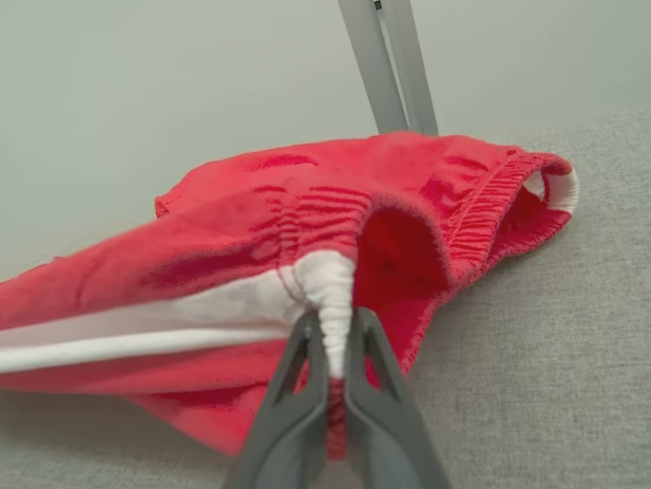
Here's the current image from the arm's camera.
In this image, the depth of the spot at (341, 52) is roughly 64.2 cm.
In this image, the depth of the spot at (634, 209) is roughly 22.5 cm.
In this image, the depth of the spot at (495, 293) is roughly 20.9 cm.
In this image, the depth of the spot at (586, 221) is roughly 22.9 cm.
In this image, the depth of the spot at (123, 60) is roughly 71.5 cm.
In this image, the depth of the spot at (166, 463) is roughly 19.3 cm.
